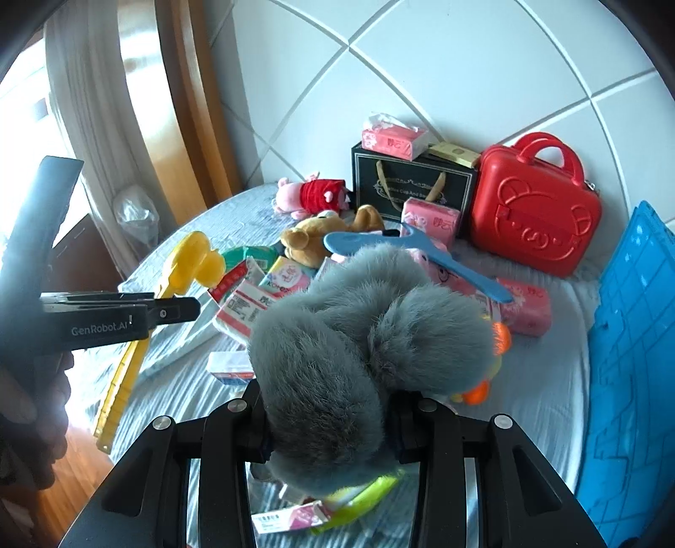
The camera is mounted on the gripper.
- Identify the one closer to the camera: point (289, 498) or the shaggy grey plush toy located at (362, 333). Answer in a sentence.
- Depth-wise, of point (289, 498) and the shaggy grey plush toy located at (362, 333), the nearer is the shaggy grey plush toy located at (362, 333).
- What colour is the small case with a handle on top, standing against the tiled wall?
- The case is red.
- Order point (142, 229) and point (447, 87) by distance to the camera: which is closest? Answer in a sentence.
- Looking at point (142, 229) and point (447, 87), the camera sits closer to point (447, 87).
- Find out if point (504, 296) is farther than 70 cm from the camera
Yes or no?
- no
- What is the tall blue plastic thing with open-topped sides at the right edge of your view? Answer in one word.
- Basket
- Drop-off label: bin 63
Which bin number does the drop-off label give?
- The drop-off label gives bin 63.
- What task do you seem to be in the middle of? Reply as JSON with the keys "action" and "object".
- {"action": "picking up", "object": "fluffy grey item"}
